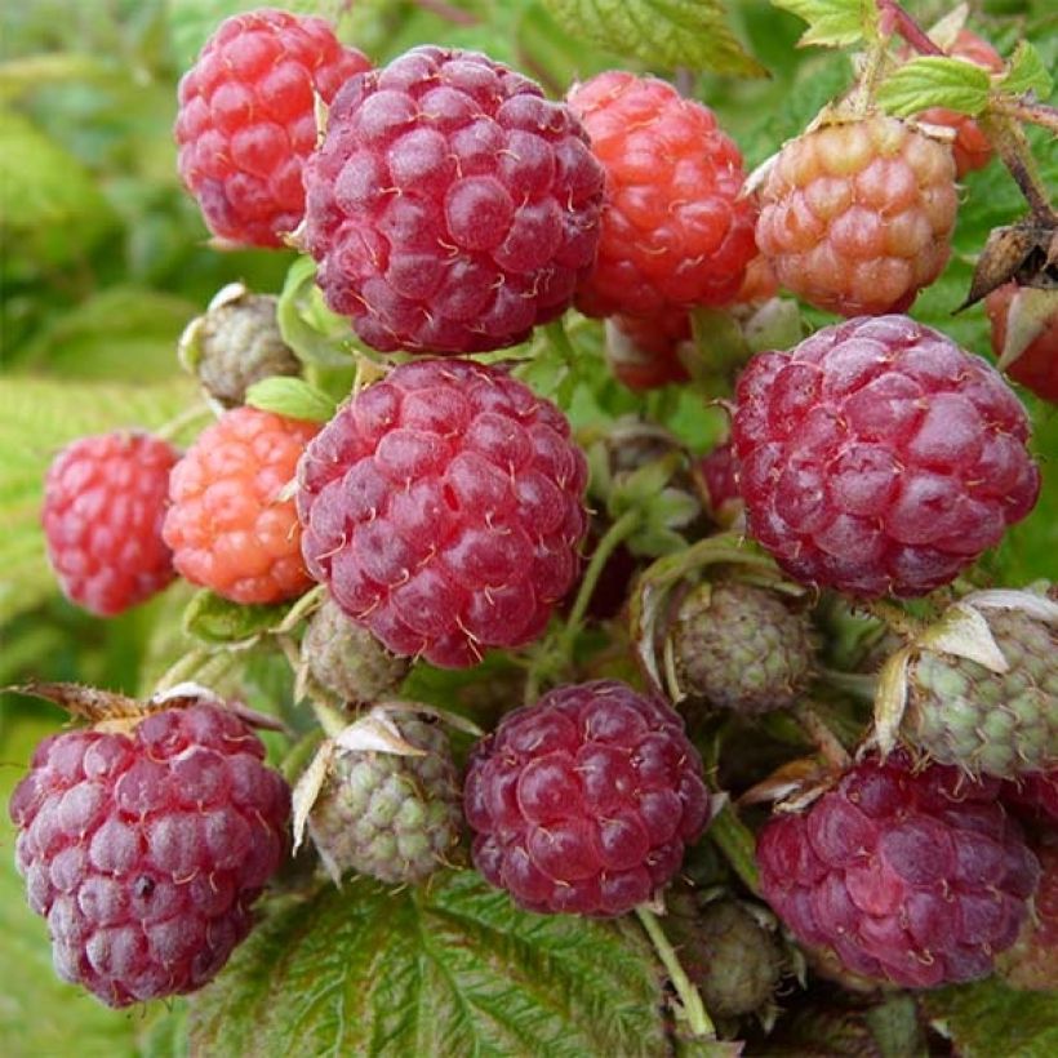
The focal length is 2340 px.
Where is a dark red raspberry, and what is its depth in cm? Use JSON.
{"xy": [450, 204], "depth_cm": 14.7}
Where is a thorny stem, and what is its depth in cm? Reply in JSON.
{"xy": [678, 977], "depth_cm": 15.7}
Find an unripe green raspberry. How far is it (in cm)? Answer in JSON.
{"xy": [390, 808], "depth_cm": 15.4}
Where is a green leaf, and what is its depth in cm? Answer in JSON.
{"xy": [934, 87], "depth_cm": 14.8}
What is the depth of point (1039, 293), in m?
0.153
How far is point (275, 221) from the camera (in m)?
0.170
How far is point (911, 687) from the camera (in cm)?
14.6
